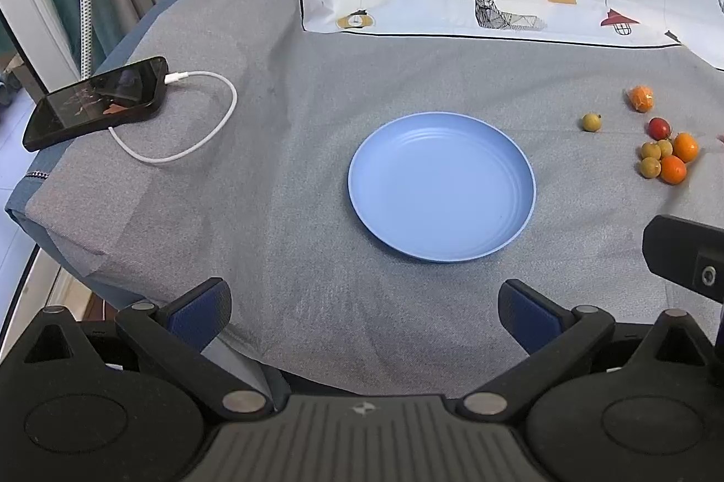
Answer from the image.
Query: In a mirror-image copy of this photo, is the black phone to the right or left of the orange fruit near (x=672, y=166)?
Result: right
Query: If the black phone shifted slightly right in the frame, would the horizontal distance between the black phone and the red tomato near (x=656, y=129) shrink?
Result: yes
